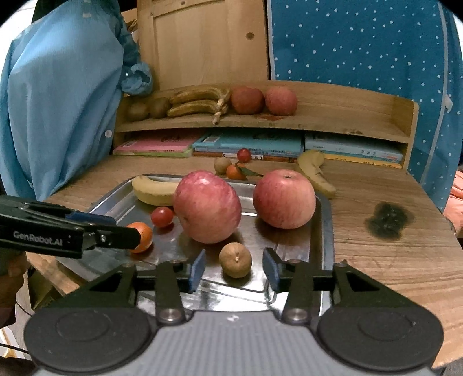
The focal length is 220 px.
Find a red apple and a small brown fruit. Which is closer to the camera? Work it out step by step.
Red apple: pixel (283, 197), depth ≈ 19.6 cm
Small brown fruit: pixel (235, 259), depth ≈ 16.6 cm
Depths: 16.6 < 19.6
Answer: small brown fruit
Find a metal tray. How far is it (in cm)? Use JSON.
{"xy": [309, 243], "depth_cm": 20.0}
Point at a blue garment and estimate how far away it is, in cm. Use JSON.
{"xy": [92, 44], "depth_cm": 32.5}
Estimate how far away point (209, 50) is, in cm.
42.1
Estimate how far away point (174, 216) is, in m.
0.25
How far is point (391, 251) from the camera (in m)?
0.17
